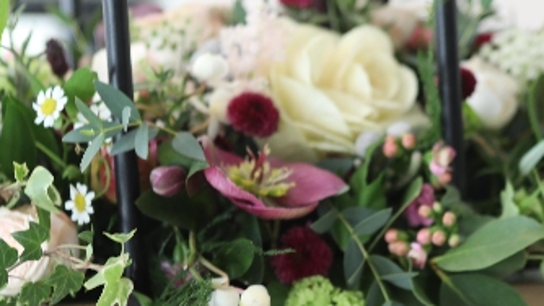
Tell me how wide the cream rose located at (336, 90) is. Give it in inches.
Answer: 2.2 in.
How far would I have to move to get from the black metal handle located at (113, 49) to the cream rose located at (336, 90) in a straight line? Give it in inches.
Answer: 4.0 in.
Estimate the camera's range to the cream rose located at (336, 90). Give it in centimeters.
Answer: 72.0 cm.
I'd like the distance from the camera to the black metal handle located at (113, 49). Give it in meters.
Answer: 0.656 m.
